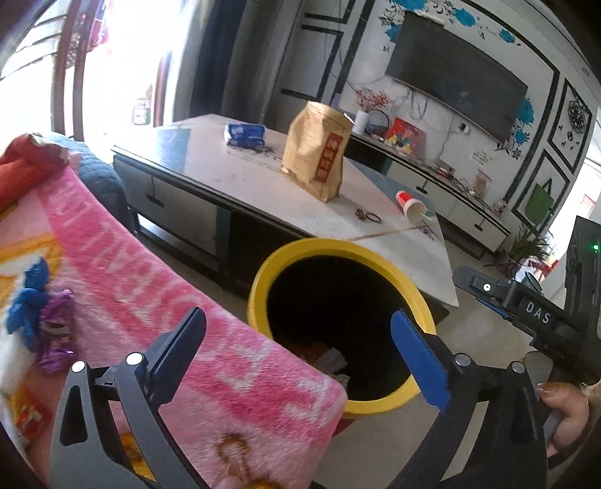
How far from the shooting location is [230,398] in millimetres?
131

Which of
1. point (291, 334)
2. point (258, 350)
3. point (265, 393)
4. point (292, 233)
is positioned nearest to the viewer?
point (265, 393)

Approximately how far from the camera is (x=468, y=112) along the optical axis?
1334 mm

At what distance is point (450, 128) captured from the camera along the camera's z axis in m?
1.526

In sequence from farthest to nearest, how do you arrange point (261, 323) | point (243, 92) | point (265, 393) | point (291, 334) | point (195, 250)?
1. point (243, 92)
2. point (195, 250)
3. point (291, 334)
4. point (261, 323)
5. point (265, 393)

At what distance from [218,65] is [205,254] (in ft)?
5.159

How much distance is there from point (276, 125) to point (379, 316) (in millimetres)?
2272

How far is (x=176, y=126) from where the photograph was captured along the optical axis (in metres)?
0.881

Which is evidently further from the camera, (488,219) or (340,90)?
(340,90)

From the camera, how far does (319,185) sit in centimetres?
63.5

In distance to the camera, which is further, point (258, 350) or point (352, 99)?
point (352, 99)

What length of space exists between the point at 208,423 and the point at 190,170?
25.59 inches

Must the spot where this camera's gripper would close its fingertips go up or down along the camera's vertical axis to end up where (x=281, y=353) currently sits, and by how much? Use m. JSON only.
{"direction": "down", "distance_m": 0.051}

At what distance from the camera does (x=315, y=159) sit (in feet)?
1.932

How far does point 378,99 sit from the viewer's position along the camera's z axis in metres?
1.600

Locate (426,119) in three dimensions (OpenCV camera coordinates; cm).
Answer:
(112.9, -112.8, 158.7)

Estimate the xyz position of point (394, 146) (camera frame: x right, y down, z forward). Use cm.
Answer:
(82.5, -86.9, 173.6)

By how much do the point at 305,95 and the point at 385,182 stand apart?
1.550 meters

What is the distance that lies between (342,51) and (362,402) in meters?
2.371

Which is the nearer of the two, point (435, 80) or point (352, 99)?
point (435, 80)

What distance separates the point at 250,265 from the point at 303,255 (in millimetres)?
349

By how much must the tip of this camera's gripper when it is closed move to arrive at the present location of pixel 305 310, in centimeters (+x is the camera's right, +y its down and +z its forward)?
(1.4, 9.2, 32.4)

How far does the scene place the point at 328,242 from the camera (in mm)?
373

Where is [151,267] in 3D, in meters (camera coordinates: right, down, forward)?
(-0.141, 0.020, 0.188)

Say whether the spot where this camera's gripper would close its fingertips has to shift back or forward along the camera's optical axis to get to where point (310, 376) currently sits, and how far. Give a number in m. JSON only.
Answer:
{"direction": "forward", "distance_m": 0.032}

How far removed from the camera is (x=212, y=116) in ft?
3.595

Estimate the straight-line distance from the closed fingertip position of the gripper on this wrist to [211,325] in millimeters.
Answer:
85
